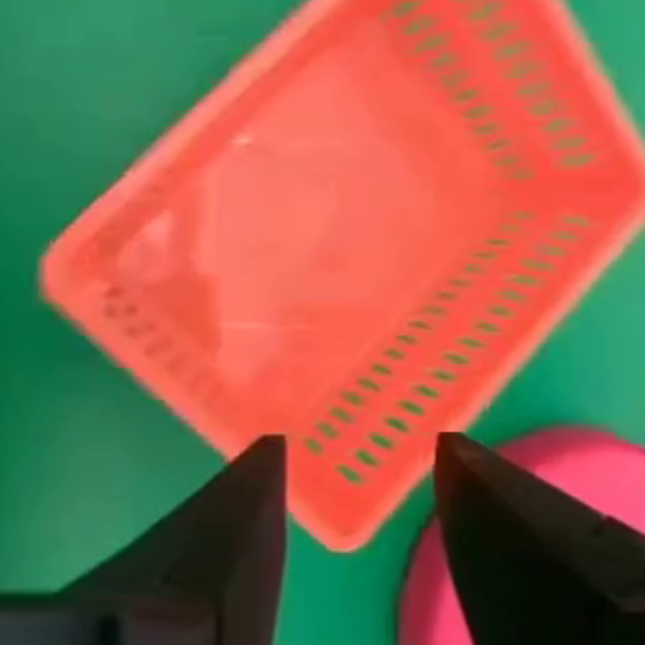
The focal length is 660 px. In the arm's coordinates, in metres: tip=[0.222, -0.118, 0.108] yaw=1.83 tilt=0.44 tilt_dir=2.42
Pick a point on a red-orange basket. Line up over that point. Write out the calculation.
Red-orange basket: at (344, 246)
Spot straight below the gripper: (201, 365)
Offset right in the image ≈ 0.051 m
Offset up in the image ≈ 0.040 m
Image right, in the arm's axes = (cos(yaw), sin(yaw)) = (cos(1.83), sin(1.83)) = (-0.256, 0.967)
Image up, in the arm's axes = (-sin(yaw), cos(yaw)) = (-0.967, -0.256)
Move = offset right · image right + offset up · image up = 0.051 · (-0.256, 0.967) + 0.040 · (-0.967, -0.256) = (-0.052, 0.039) m
Goal = tip + move = (0.222, -0.118) + (-0.052, 0.039) = (0.170, -0.079) m
Length of the move = √((-0.052)² + 0.039²) = 0.065 m
Lined up before the move (within 0.02 m)? 0.065 ≥ 0.02, so no
